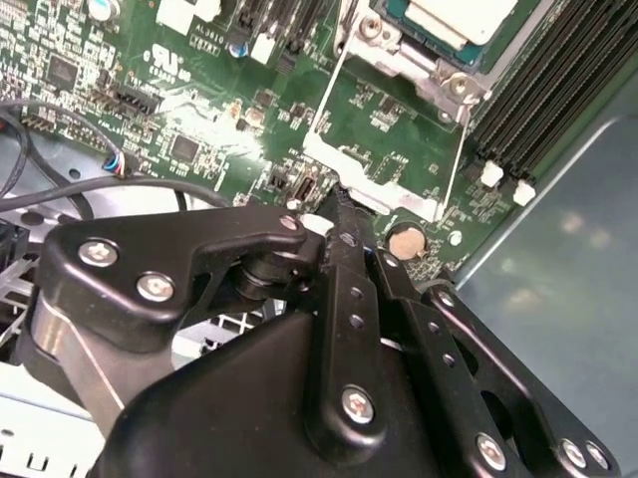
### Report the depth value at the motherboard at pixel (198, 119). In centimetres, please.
18.1 cm

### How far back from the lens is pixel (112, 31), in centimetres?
16.1 cm

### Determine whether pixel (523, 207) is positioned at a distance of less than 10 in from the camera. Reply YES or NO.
YES

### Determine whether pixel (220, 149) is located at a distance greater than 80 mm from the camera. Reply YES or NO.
YES

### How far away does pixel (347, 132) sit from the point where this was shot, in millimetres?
186 mm

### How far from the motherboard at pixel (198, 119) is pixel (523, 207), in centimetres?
16.7 cm

